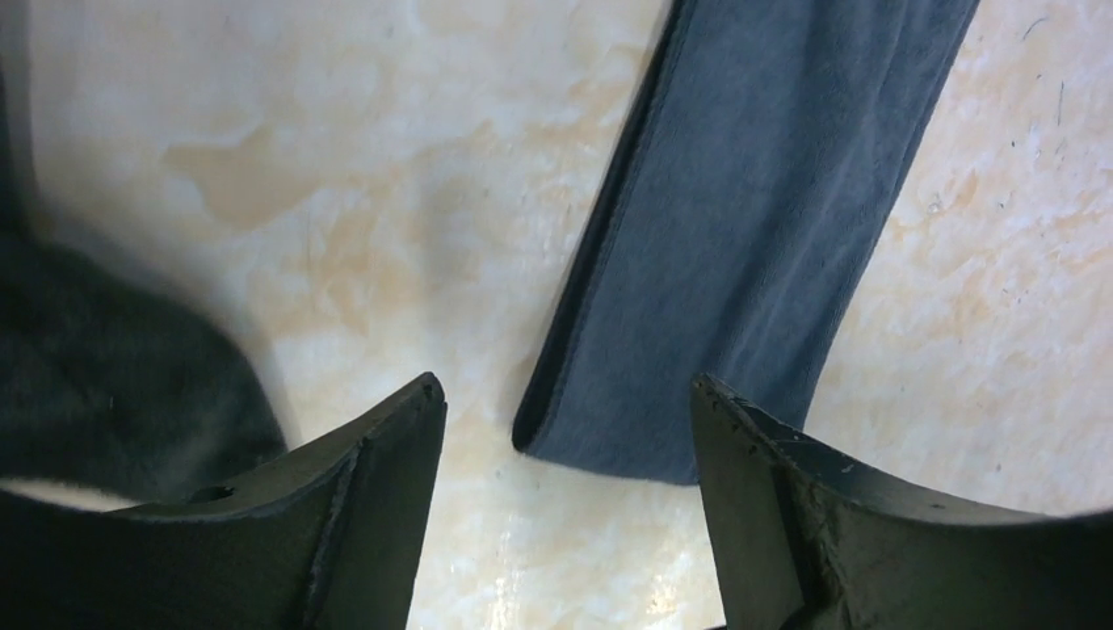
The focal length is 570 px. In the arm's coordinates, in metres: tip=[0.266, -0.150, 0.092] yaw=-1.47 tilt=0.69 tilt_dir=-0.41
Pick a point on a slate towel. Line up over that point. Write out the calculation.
Slate towel: at (794, 84)
Spot straight below the gripper: (488, 311)
Gap right in the image ≈ 0.135 m
Gap up in the image ≈ 0.088 m
Image right, in the arm's axes = (cos(yaw), sin(yaw)) = (cos(-1.47), sin(-1.47)) = (0.101, -0.995)
Image up, in the arm's axes = (-sin(yaw), cos(yaw)) = (0.995, 0.101)
Move = gap right × image right + gap up × image up = 0.135 × (0.101, -0.995) + 0.088 × (0.995, 0.101) = (0.101, -0.125) m
Goal = tip + move = (0.266, -0.150) + (0.101, -0.125) = (0.367, -0.275) m
Distance to move = √(0.101² + (-0.125)²) = 0.161 m
Lined up before moving (within 0.02 m)? 0.161 ≥ 0.02, so no
